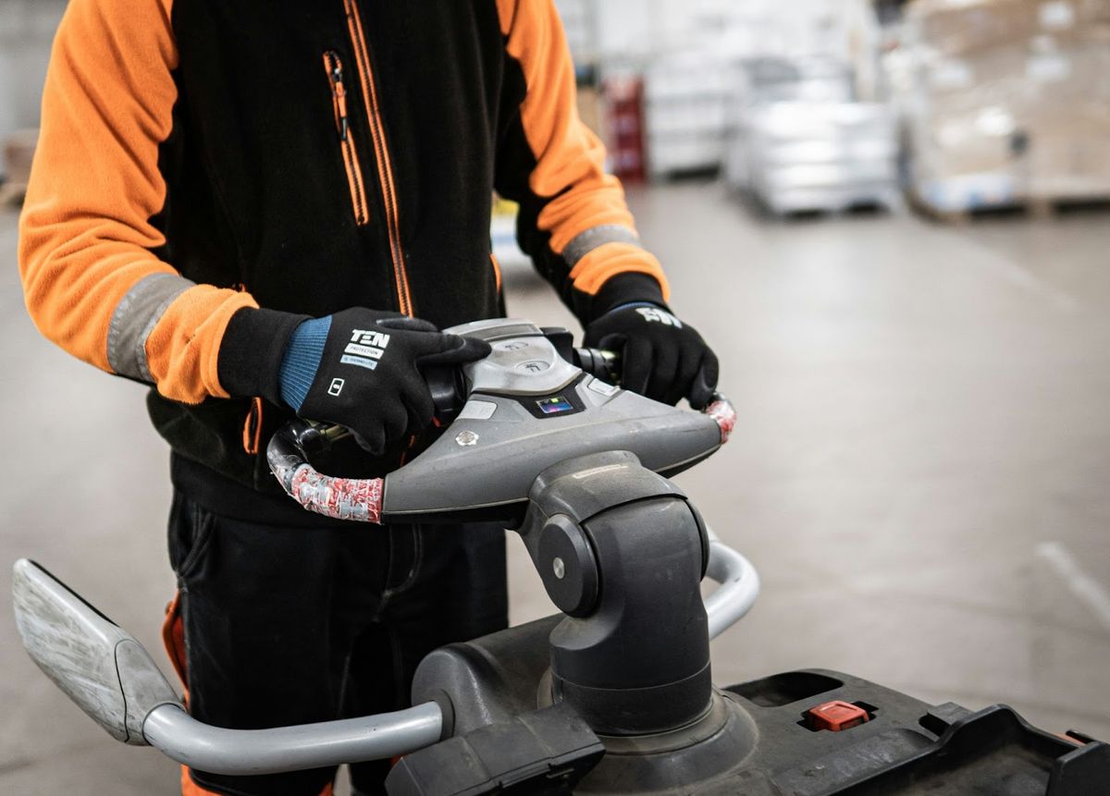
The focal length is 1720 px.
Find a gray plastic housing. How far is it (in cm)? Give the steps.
Position in the image: (532, 440)
Edge pixels: (385, 480), (709, 417)
Size in pixels = sqrt((709 - 385)^2 + (480 - 417)^2) = 330 px
Physical size: about 28.7 cm
Distance = focal length * physical size / size in pixels = 1720 * 28.7 / 330 = 149.6 cm
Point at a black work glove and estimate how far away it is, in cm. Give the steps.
Position in the image: (370, 372)
Edge pixels: (278, 378), (487, 354)
Size in pixels = sqrt((487 - 278)^2 + (378 - 354)^2) = 210 px
Physical size: about 18.3 cm
Distance = focal length * physical size / size in pixels = 1720 * 18.3 / 210 = 149.9 cm
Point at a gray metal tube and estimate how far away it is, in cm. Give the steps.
Position in the image: (290, 741)
Edge pixels: (151, 744), (439, 735)
Size in pixels = sqrt((439 - 151)^2 + (744 - 735)^2) = 288 px
Physical size: about 25.4 cm
Distance = focal length * physical size / size in pixels = 1720 * 25.4 / 288 = 151.7 cm
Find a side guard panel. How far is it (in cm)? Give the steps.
Position in the image: (88, 655)
Edge pixels: (15, 568), (145, 743)
Size in pixels = sqrt((145 - 15)^2 + (743 - 568)^2) = 218 px
Physical size: about 20.4 cm
Distance = focal length * physical size / size in pixels = 1720 * 20.4 / 218 = 161.0 cm
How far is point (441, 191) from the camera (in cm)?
181.9
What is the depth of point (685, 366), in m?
1.694
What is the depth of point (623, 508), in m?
1.412
